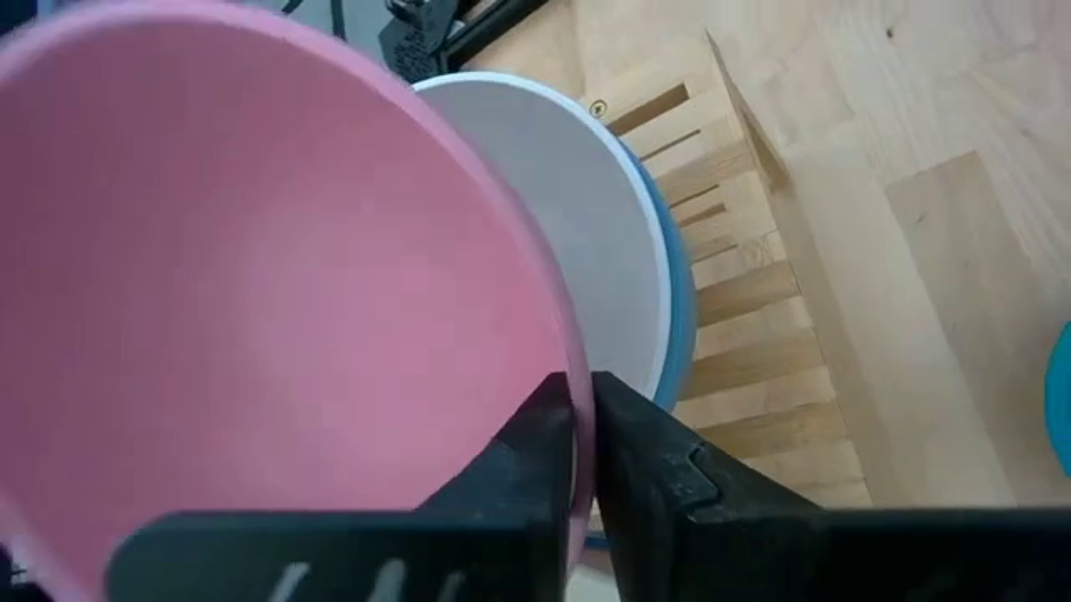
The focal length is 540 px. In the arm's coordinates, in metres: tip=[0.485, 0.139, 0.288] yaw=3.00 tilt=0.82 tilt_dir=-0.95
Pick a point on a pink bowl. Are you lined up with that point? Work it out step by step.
Pink bowl: at (288, 326)
Where the gripper would land if lowered straight down: (754, 410)
Gap right in the image: about -0.078 m
Gap up in the image: about 0.020 m
Image right, in the arm's axes = (cos(yaw), sin(yaw)) = (cos(3.00), sin(3.00)) = (-0.990, 0.141)
Image up, in the arm's axes = (-sin(yaw), cos(yaw)) = (-0.141, -0.990)
Move = gap right * image right + gap up * image up = -0.078 * (-0.990, 0.141) + 0.020 * (-0.141, -0.990) = (0.074, -0.031) m
Goal = tip + move = (0.485, 0.139) + (0.074, -0.031) = (0.559, 0.108) m
Length of the move = sqrt(0.074^2 + (-0.031)^2) = 0.080 m
Lined up (within 0.02 m)? 0.080 >= 0.02, so no
